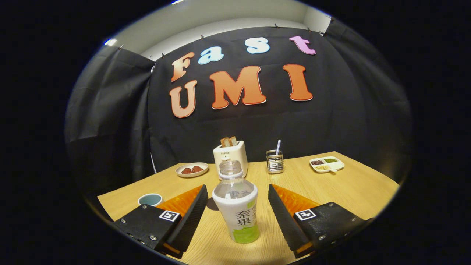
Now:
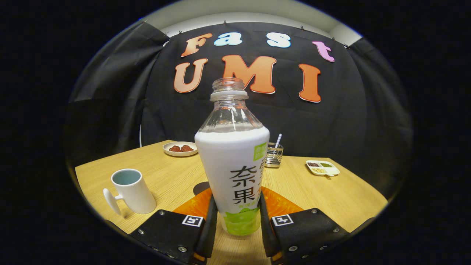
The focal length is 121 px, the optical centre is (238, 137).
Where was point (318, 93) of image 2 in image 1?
[308, 90]
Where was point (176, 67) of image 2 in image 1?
[170, 92]
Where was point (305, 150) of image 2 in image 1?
[308, 149]
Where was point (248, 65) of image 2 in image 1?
[235, 79]
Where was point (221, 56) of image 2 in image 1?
[208, 75]
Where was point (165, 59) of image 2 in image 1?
[157, 86]
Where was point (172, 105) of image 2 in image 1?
[176, 129]
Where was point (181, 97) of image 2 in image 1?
[182, 122]
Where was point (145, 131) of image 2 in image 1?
[156, 157]
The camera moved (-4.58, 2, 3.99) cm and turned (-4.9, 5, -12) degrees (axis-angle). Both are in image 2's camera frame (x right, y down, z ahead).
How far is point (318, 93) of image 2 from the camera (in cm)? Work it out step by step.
Same point in image 1: (308, 90)
Lens distortion: too large to triangulate
Depth ≈ 54.5 cm
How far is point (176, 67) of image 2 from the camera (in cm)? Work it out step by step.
Same point in image 1: (170, 92)
Lens distortion: too large to triangulate
Depth ≈ 68.0 cm
